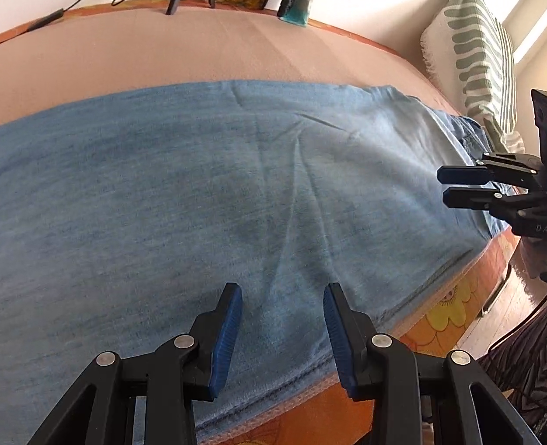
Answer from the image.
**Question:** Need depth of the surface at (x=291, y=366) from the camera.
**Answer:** It's 121mm away.

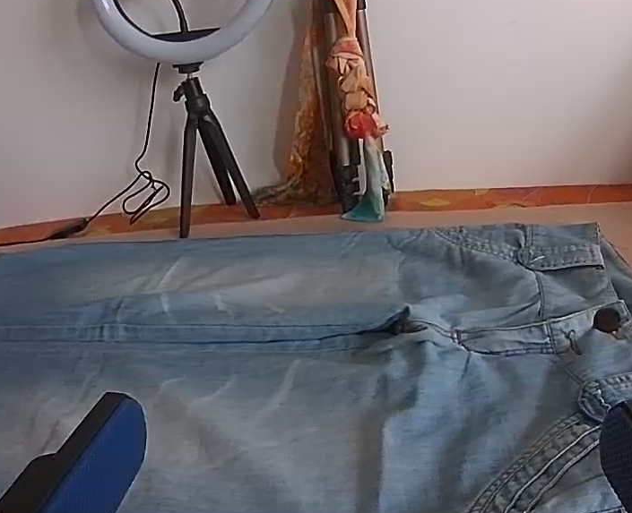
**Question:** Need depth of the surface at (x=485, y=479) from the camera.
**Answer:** It's 315mm away.

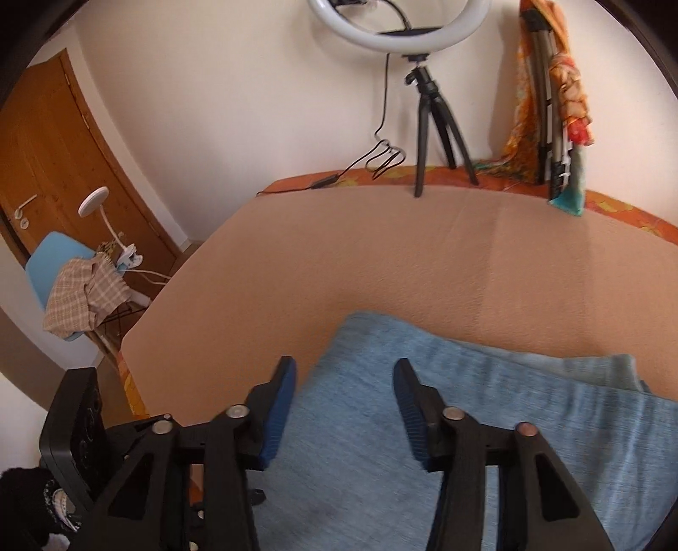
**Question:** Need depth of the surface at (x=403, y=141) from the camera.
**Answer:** It's 441mm away.

